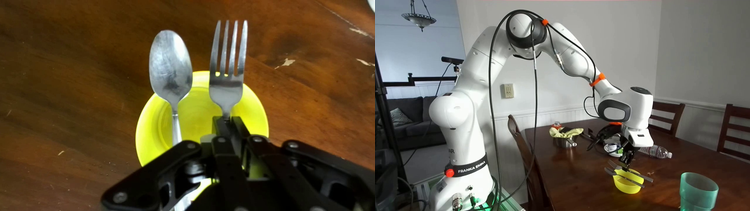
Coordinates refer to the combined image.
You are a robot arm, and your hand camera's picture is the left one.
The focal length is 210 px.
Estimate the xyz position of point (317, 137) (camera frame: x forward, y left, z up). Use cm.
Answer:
(26.6, -15.9, -3.8)

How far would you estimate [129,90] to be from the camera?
223mm

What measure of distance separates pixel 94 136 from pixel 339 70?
0.943 feet

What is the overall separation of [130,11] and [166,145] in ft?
0.465

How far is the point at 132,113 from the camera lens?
0.228 m

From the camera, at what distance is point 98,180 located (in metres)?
0.236

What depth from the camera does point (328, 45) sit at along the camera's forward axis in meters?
0.244

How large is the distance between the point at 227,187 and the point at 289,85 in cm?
20.2

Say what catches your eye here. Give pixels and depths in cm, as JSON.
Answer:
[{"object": "fork", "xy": [226, 91], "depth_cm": 17.6}, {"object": "spoon", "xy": [170, 66], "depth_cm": 15.9}, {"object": "yellow bowl", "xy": [194, 120], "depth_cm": 23.8}]

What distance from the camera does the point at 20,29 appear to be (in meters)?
0.198

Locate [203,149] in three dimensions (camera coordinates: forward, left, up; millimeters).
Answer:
(125, -8, -25)

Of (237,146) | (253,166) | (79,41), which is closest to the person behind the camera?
(253,166)

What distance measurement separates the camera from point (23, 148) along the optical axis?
21.9 cm

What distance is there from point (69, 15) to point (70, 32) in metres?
0.016

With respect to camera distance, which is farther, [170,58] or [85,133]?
[85,133]

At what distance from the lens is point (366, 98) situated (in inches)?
10.39

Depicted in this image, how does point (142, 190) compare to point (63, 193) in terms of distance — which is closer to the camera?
point (142, 190)

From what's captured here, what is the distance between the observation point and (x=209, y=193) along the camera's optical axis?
0.289 ft
